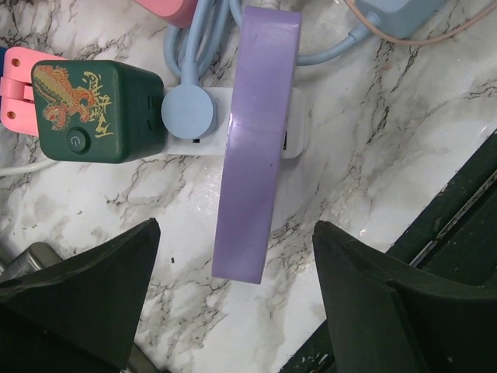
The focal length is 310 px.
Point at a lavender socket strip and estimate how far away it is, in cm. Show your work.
Pixel: (269, 40)
Edges: (228, 141), (282, 148)
Span in the image = sqrt((282 - 228)^2 + (148 - 141)^2) = 54 px
True span: about 3.0 cm
Distance = focal length * true span / span in the image = 310 * 3.0 / 54 = 17.2 cm
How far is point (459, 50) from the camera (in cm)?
21.3
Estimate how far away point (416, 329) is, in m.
0.061
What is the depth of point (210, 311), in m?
0.282
